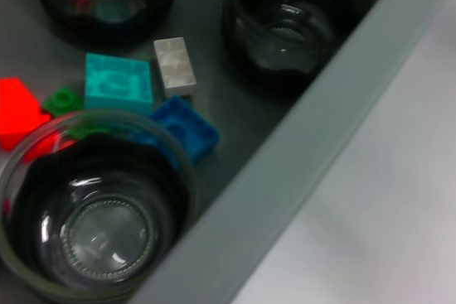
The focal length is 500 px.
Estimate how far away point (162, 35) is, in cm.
28.8
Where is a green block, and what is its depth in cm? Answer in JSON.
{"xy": [65, 103], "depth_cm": 24.8}
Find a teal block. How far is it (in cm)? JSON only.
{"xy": [118, 82], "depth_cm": 25.4}
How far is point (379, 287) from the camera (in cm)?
23.1
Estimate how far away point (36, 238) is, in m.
0.206
